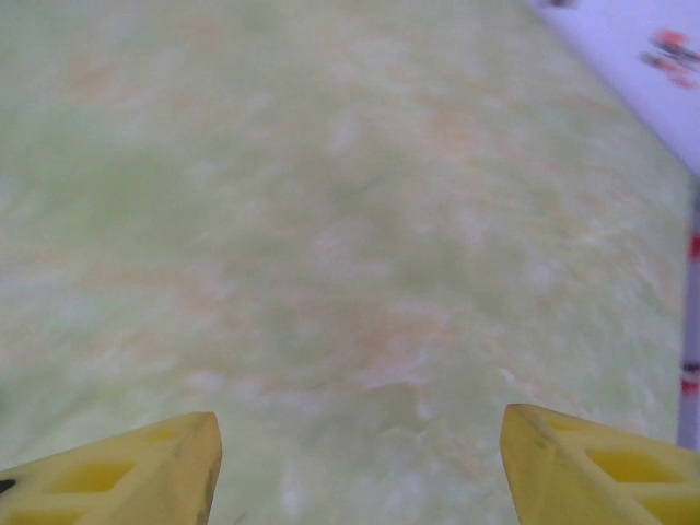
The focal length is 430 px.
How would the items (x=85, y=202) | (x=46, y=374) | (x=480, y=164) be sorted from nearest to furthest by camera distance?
(x=46, y=374) < (x=85, y=202) < (x=480, y=164)

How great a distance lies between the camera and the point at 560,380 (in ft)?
1.068

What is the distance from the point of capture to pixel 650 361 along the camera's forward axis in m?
0.386

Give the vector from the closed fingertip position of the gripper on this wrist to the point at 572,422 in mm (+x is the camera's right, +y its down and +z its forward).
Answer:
(40, -6, -13)

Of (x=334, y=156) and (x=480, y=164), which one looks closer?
(x=334, y=156)

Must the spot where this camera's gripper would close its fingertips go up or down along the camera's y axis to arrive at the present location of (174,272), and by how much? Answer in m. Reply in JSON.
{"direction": "up", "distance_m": 0.032}

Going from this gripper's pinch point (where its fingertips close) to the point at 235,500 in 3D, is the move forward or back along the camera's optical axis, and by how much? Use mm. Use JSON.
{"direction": "forward", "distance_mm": 109}

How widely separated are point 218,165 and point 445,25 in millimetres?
248

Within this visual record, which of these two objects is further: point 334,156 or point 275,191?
point 334,156

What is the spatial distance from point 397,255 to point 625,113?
0.378 meters

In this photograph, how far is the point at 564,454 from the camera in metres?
0.068

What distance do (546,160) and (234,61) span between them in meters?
0.279

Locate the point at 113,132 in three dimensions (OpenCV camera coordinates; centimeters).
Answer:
(-12.2, -6.7, 21.5)

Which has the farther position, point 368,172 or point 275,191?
point 368,172

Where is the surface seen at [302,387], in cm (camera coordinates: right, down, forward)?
(-2.7, 6.7, 23.0)

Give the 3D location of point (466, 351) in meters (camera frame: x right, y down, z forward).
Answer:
(0.077, 0.060, 0.289)

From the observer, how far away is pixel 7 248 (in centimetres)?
18.4

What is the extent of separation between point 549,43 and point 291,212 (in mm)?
360

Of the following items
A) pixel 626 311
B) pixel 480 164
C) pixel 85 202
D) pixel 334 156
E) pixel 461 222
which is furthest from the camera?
pixel 626 311

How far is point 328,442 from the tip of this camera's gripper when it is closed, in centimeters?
15.0

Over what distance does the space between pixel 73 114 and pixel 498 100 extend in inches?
12.54

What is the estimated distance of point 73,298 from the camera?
191mm

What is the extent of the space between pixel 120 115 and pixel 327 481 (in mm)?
220

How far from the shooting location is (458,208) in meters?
0.318

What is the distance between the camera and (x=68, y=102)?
0.209 metres

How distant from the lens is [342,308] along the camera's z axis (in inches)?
9.96

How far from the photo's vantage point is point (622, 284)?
39.4cm
